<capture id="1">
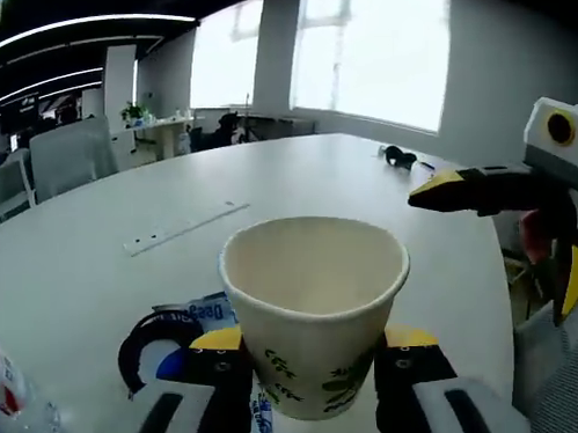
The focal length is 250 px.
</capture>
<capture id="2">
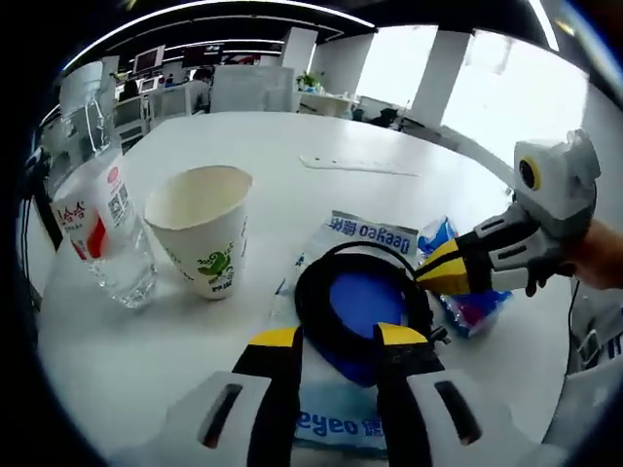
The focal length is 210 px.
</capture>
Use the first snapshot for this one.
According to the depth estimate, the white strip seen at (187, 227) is 45cm from the camera.
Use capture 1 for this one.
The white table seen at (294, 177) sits 75cm from the camera.
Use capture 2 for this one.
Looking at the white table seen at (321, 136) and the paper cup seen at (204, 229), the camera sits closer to the paper cup.
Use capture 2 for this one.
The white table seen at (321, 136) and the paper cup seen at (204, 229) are 51cm apart.
